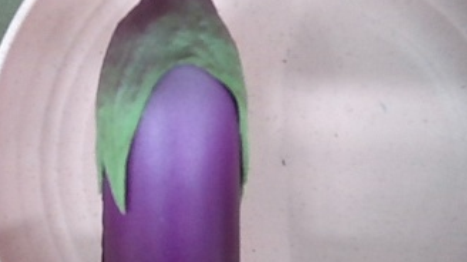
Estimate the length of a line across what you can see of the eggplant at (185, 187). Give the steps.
Real size ≈ 3.1 cm
Edges: (101, 187), (241, 187)
Size in pixels = 241 − 101 = 140 px
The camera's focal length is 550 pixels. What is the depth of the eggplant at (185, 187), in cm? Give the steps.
Depth = focal length × real size / size in pixels = 550 × 3.1 / 140 = 12.2 cm
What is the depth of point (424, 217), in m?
0.18
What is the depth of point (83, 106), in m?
0.18
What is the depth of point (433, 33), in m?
0.17
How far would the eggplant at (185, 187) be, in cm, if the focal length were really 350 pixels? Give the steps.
Depth = focal length × real size / size in pixels = 350 × 3.1 / 140 = 7.8 cm
